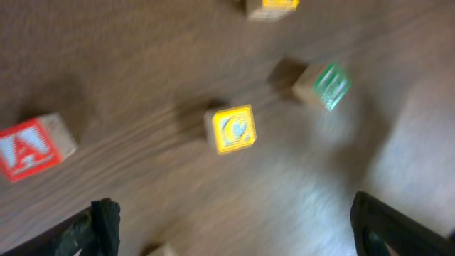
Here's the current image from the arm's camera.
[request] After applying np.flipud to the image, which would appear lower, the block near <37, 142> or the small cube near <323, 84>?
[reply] the small cube
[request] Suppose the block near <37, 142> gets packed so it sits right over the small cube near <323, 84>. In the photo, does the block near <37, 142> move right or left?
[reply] right
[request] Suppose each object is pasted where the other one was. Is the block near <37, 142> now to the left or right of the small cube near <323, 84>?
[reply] right
